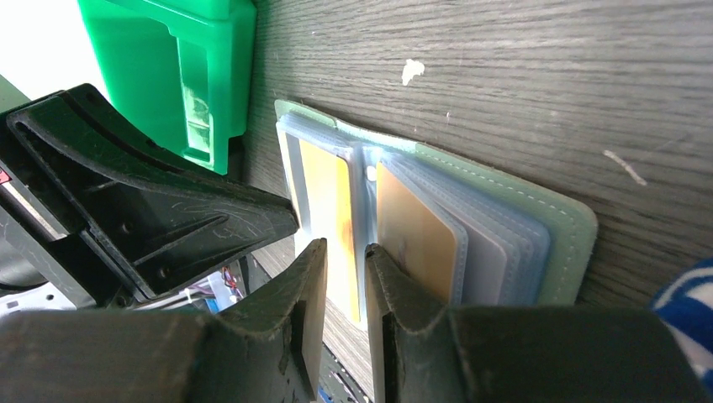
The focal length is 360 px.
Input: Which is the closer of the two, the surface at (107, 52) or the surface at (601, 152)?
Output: The surface at (601, 152)
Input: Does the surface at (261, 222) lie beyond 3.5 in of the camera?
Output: Yes
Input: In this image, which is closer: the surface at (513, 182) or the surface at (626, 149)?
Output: The surface at (626, 149)
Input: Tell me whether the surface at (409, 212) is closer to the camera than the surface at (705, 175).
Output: No
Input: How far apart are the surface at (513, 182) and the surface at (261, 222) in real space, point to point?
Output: ~5.1 in
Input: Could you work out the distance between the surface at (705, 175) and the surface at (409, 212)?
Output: ~2.7 in
